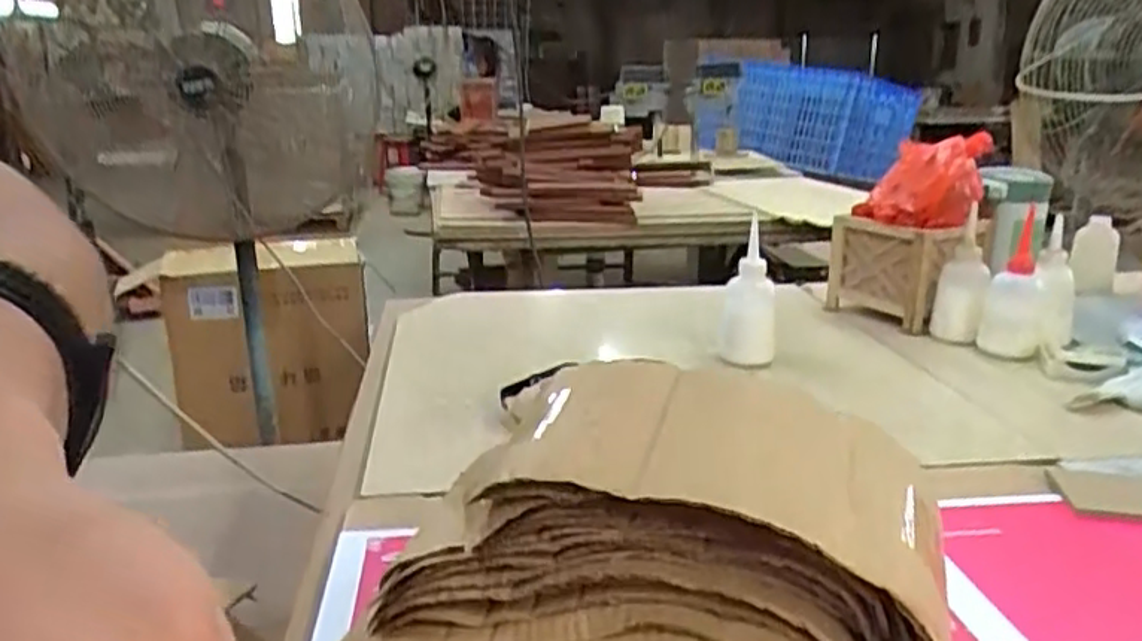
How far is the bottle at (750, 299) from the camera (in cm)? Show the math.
Edges: (752, 214), (751, 367)
True size ~ 17.7 cm
Apparent size = sqrt((752 - 751)**2 + (367 - 214)**2) = 153 px
Focal length ~ 830 px
Depth = focal length * true size / apparent size = 830 * 17.7 / 153 = 96.0 cm
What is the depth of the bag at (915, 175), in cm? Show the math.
Edges: (851, 208), (983, 192)
True size ~ 16.9 cm
Apparent size = sqrt((983 - 851)**2 + (208 - 192)**2) = 133 px
Depth = focal length * true size / apparent size = 830 * 16.9 / 133 = 105.5 cm
